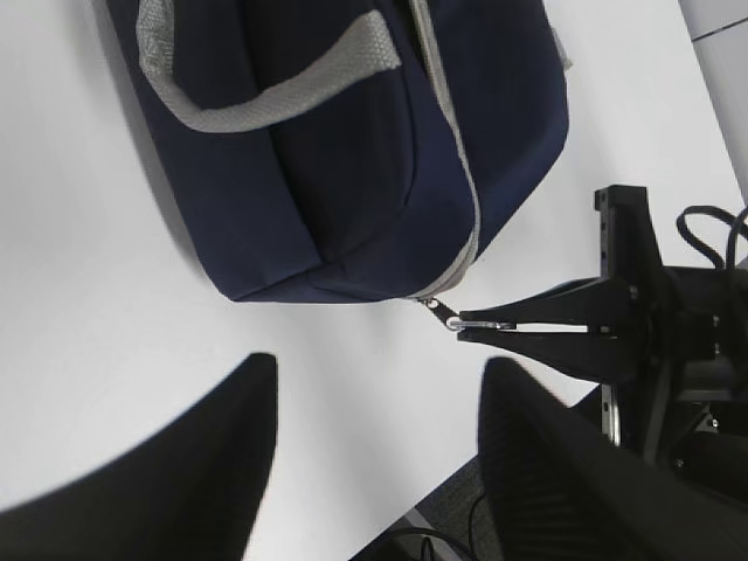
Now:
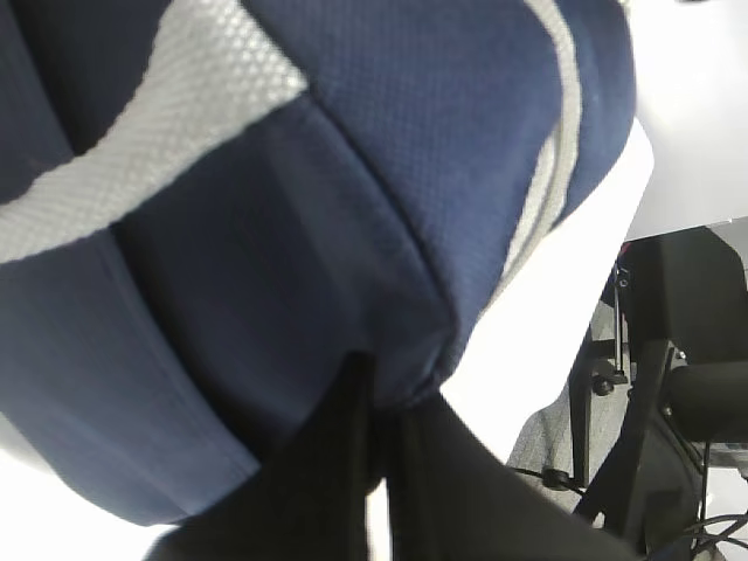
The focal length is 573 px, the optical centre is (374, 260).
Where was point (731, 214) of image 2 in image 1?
out of view
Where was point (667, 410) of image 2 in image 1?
[679, 463]
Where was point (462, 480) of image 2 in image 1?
on the gripper
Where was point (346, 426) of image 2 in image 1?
on the gripper
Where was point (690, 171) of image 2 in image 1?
out of view
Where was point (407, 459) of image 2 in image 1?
on the gripper
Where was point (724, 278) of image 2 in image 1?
out of view
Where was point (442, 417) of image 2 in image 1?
on the gripper
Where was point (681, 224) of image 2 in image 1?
out of view
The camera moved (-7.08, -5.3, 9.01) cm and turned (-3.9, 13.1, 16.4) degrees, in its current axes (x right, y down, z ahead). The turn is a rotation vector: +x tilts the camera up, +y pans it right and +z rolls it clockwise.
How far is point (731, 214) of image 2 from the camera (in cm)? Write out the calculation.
Match in image 1: out of view, so can't triangulate
Depth by eye ≈ 72.3 cm
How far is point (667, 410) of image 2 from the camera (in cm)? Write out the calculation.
Match in image 1: (679, 463)
Lens distortion: small
Without the rotation = (679, 463) rotated by (3.9, -13.1, -16.4) degrees = (558, 338)
Parallax in x = 558 − 667 = -109 px
Pixels from centre = 558 − 374 = 184 px
Depth = (focal length × move right − pixels from centre × move ahead) / parallax = (573 × (-7.08) − 184 × 9.01) / (-109) = (-4056.84 − 1657.84) / (-109) = -5714.68 / (-109) = 52.4 cm
